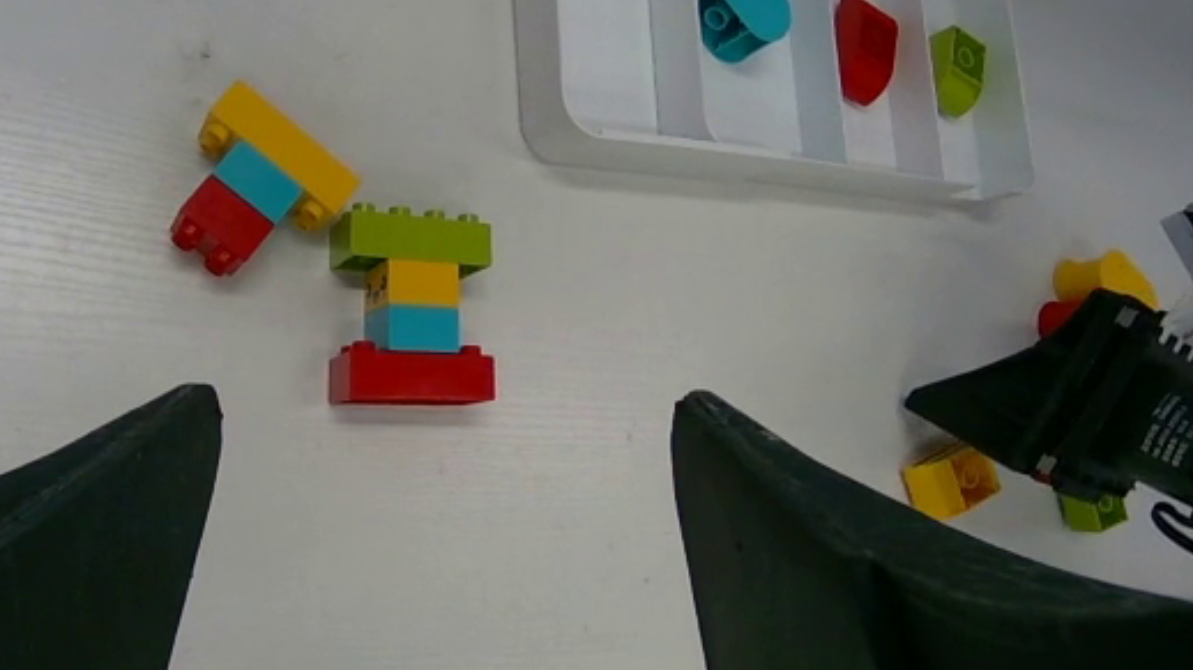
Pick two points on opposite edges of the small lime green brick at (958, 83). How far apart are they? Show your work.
Physical span ≈ 5.6 cm
Edges: (958, 26), (958, 116)
Span in the image = 116 − 26 = 90 px
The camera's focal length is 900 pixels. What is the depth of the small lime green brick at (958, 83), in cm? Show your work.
Distance from the camera = focal length × physical span / span in the image = 900 × 5.6 / 90 = 56.0 cm
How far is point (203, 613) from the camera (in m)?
0.342
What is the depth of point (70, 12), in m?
0.358
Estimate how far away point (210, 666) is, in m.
0.340
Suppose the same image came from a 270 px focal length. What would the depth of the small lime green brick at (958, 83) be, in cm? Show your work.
Distance from the camera = focal length × physical span / span in the image = 270 × 5.6 / 90 = 16.8 cm
